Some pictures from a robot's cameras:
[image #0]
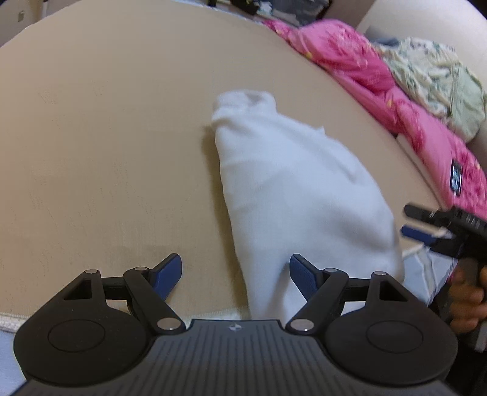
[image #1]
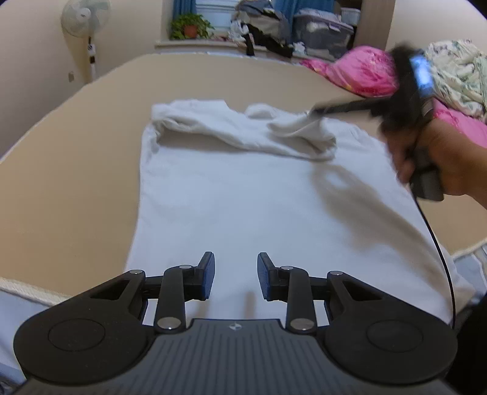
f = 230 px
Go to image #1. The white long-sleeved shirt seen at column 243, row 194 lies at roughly 11.7 in from the camera.
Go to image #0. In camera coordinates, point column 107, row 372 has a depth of 1.6 in.
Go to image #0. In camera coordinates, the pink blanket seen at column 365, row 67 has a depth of 34.1 in.
